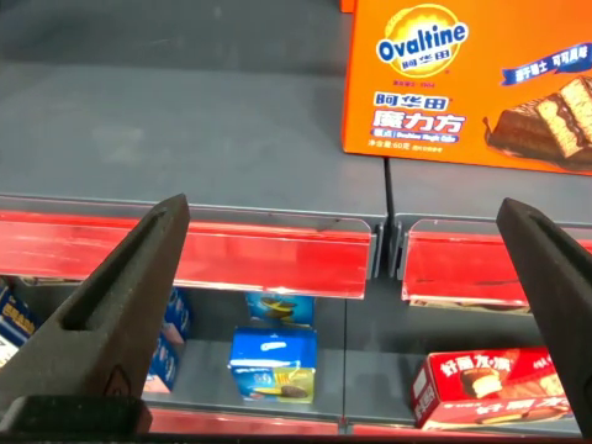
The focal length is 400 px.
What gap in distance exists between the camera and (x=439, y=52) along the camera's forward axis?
0.19 m

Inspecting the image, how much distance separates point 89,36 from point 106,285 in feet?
1.16

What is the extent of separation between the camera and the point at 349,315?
2.039 ft

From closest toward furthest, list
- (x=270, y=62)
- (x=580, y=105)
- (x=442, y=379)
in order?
1. (x=580, y=105)
2. (x=270, y=62)
3. (x=442, y=379)

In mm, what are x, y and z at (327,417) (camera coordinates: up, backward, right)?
(-261, -535, 42)

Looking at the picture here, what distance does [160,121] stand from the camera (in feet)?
0.91

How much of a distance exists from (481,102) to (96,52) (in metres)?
0.31

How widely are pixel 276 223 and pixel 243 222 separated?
0.02 metres

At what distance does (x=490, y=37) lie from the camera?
178 millimetres

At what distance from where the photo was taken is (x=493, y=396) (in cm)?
44.4

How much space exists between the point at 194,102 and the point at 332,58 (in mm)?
118

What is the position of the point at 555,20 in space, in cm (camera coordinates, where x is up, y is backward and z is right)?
(8.8, -16.8, 11.3)

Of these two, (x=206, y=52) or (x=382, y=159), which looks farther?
(x=206, y=52)

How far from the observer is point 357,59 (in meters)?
0.20

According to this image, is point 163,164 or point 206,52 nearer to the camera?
point 163,164

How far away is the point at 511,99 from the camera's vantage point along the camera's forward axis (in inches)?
7.85

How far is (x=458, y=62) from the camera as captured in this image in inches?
7.45

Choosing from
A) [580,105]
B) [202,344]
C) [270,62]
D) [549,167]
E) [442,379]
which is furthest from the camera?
[202,344]

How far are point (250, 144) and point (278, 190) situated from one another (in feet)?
0.15

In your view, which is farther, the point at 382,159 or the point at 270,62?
the point at 270,62

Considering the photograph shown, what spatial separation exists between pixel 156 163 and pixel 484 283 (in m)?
0.20

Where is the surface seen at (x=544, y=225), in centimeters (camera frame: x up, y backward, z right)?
(-0.1, -10.4, 6.6)

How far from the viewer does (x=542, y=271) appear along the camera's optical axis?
0.319 ft
